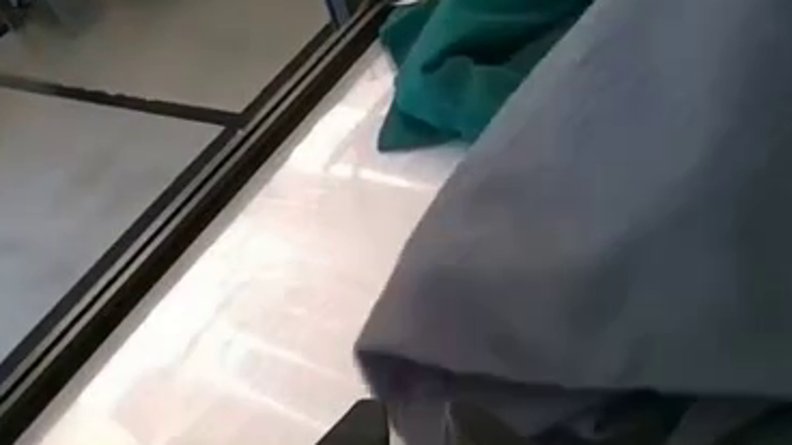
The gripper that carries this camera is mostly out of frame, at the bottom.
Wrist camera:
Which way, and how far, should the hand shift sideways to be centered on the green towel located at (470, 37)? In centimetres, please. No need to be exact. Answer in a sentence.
Taken left-right from the claw, the green towel located at (470, 37) is located 6 cm right.
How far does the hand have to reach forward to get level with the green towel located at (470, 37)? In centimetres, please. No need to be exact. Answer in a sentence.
The gripper's remaining advance to be level with the green towel located at (470, 37) is 40 cm.
